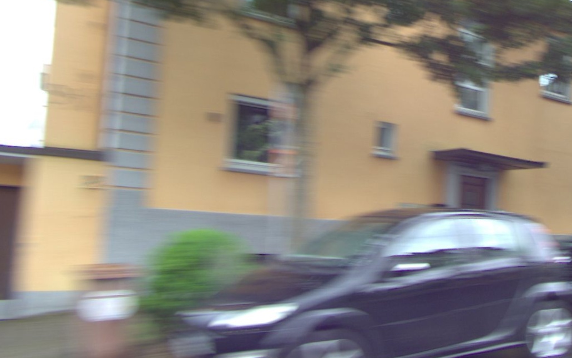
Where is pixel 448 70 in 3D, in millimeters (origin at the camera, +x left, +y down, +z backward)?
(-2507, -1628, -8214)

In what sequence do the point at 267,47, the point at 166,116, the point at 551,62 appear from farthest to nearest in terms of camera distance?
the point at 166,116, the point at 551,62, the point at 267,47

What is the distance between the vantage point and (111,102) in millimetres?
9509

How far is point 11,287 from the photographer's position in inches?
390

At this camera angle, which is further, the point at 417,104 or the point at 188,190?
the point at 417,104

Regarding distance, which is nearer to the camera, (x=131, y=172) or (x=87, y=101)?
(x=131, y=172)

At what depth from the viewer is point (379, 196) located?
11.5 metres

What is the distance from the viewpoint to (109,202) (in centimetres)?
946

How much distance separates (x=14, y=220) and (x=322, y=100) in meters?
5.69

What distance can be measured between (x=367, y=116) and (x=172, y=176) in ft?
13.5

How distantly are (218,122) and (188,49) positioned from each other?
131 centimetres

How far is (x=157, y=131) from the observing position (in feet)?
32.1

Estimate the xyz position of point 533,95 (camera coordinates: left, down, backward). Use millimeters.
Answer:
(-6394, -2110, -13364)

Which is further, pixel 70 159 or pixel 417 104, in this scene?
pixel 417 104

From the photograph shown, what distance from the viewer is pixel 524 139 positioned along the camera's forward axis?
13.2 meters

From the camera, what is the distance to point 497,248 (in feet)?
17.6

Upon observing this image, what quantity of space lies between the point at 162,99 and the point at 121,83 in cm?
67

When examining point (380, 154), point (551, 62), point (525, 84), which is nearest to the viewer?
point (551, 62)

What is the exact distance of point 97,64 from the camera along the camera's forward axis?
10299 mm

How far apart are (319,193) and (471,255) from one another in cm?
563

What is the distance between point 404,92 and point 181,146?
16.0 feet

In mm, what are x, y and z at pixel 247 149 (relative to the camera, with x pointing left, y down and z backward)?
(841, -647, -12920)

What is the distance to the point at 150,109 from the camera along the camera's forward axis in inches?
384
